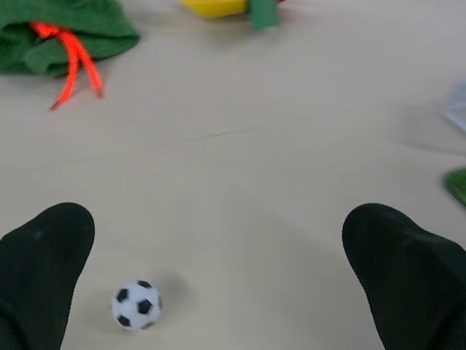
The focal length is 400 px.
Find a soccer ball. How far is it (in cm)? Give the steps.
Location: (135, 306)
Edges: (111, 305), (161, 305)
Span in the image = 161 - 111 = 50 px
Physical span ≈ 2.3 cm
Depth = focal length × physical span / span in the image = 400 × 2.3 / 50 = 18.4 cm
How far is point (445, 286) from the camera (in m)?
0.066
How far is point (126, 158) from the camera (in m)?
0.275
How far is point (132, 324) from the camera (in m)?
0.179
